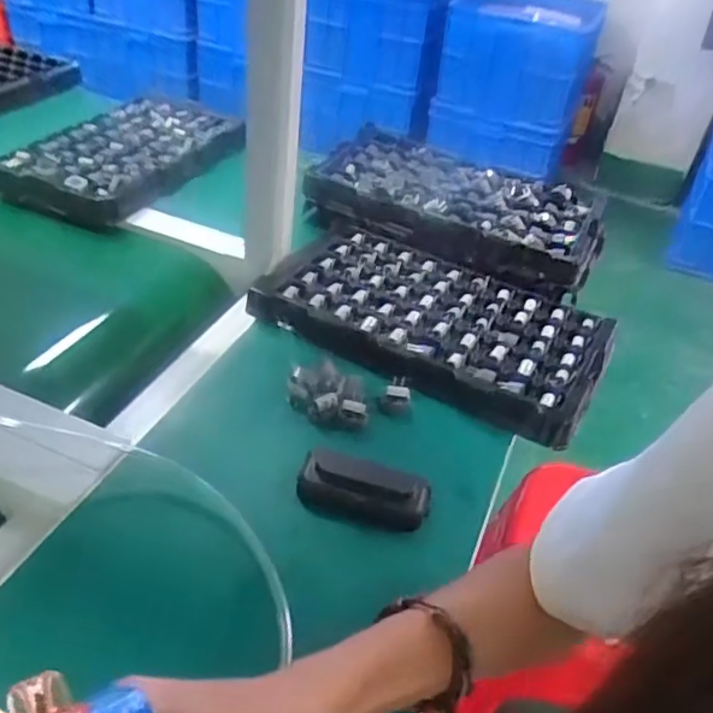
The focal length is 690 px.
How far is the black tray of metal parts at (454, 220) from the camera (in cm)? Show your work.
Edge pixels: (312, 165), (601, 251)
Actual size ≈ 39.8 cm
Size in pixels = √((601 − 312)² + (251 − 165)²) = 302 px
Depth = focal length × actual size / size in pixels = 690 × 39.8 / 302 = 90.9 cm
